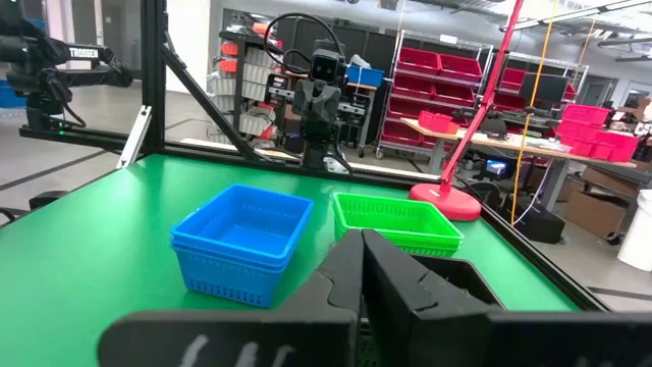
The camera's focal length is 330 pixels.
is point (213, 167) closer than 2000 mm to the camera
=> yes
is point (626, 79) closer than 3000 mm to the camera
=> no
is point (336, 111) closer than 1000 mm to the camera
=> yes
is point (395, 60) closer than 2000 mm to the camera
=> no
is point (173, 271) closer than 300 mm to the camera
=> no
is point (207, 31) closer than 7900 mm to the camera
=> yes
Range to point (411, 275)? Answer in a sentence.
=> Along the camera's viewing axis, point (411, 275) is 72 mm out.
